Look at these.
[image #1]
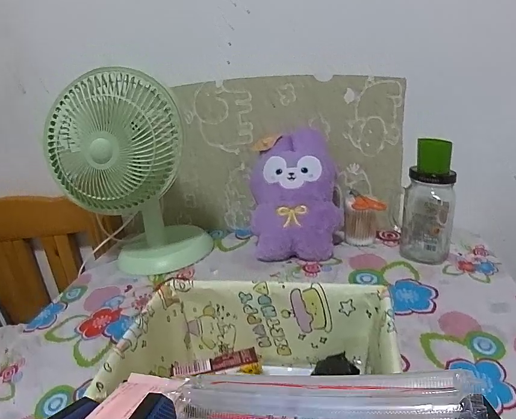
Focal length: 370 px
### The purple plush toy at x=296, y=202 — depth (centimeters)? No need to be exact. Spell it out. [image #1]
Fifty-five centimetres.

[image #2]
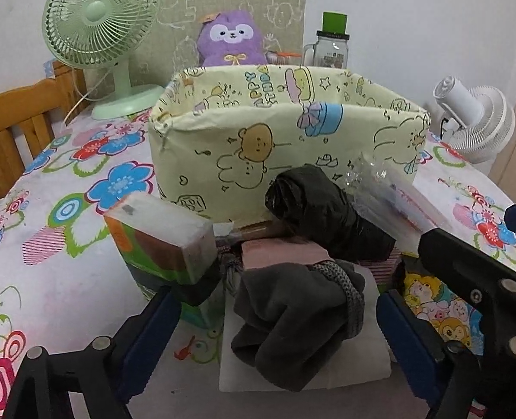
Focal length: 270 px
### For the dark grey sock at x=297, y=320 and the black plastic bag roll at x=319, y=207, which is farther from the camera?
The black plastic bag roll.

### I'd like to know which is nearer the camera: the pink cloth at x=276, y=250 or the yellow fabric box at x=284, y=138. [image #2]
The pink cloth.

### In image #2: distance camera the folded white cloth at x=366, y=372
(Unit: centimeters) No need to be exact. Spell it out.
Eleven centimetres.

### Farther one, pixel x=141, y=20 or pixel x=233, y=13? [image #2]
Pixel x=233, y=13.

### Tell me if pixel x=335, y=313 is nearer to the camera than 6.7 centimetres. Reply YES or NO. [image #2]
NO.

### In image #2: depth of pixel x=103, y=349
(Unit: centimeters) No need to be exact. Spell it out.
Six centimetres.

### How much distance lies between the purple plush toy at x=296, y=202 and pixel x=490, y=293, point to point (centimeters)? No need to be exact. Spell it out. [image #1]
Thirty-one centimetres.

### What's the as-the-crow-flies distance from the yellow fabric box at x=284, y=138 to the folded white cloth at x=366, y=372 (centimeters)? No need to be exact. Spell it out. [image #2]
Thirteen centimetres.

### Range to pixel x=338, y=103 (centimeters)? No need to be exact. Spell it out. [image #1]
Sixty-two centimetres.

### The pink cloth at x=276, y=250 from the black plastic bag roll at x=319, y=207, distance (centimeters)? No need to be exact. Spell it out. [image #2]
Three centimetres.

